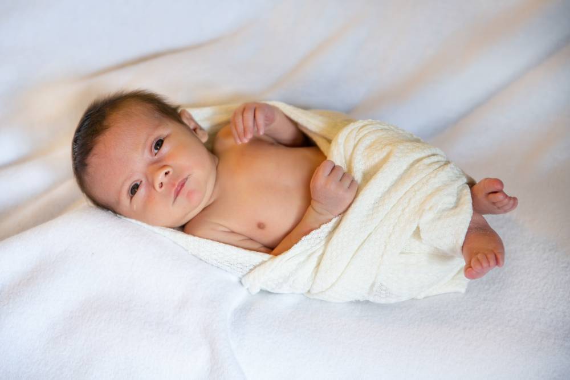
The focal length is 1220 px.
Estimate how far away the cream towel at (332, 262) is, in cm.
96.7
